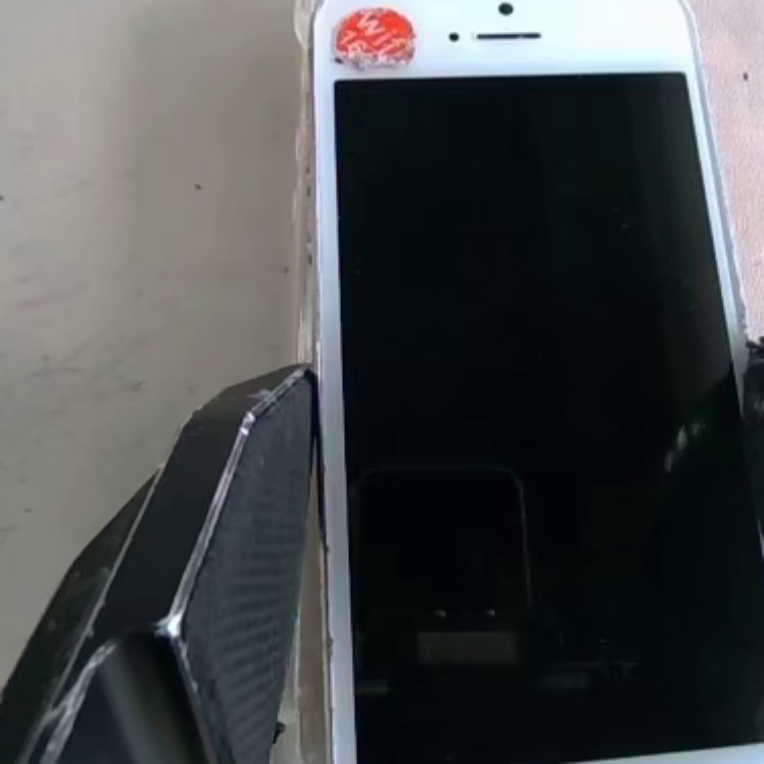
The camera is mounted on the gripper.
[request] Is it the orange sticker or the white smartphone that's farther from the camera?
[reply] the orange sticker
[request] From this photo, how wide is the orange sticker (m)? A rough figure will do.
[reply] 0.01 meters
